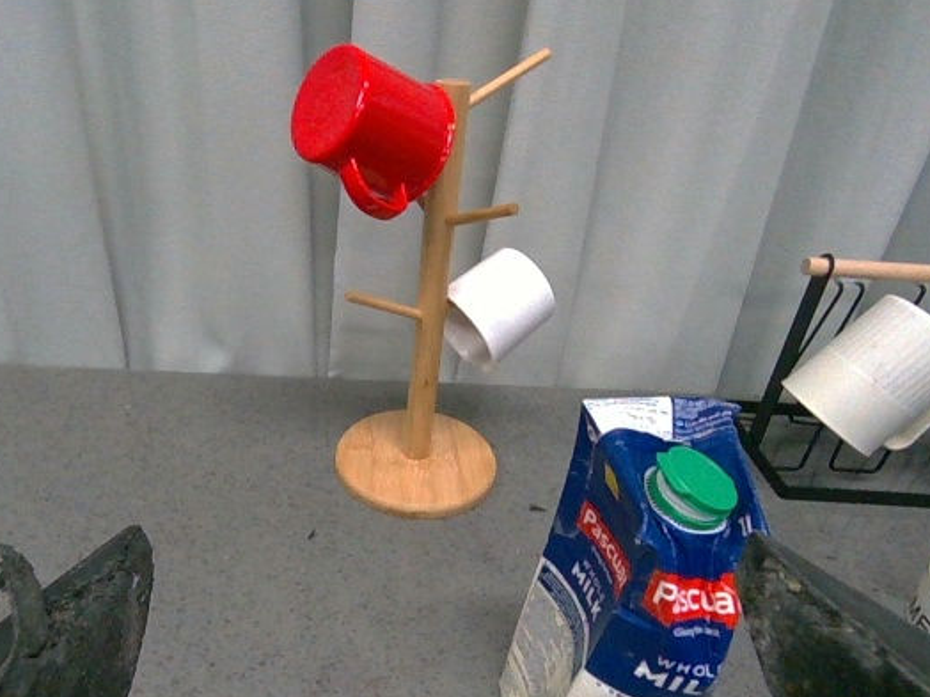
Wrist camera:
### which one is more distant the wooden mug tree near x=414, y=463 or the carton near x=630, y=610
Farther: the wooden mug tree

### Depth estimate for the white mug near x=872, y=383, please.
Maybe 50.6 cm.

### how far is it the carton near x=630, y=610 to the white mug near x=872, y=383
36.7 cm or so.

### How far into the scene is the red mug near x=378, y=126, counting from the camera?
It's roughly 37.9 cm from the lens.

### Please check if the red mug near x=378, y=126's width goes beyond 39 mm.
yes

